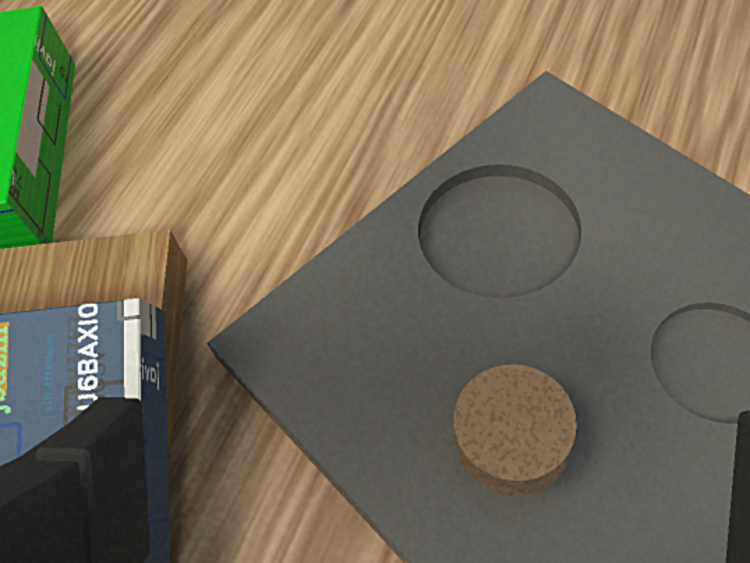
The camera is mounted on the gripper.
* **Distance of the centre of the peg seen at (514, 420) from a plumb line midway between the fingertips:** 4.9 cm
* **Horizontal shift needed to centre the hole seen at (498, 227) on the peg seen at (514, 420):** 7.4 cm
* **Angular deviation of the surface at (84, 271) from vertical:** 90°
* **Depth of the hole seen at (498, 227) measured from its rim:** 0.7 cm
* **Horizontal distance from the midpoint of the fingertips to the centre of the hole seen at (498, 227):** 12.0 cm
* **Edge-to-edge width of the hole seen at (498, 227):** 5.5 cm
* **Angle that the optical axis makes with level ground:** 58°
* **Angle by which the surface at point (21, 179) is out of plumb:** 0°
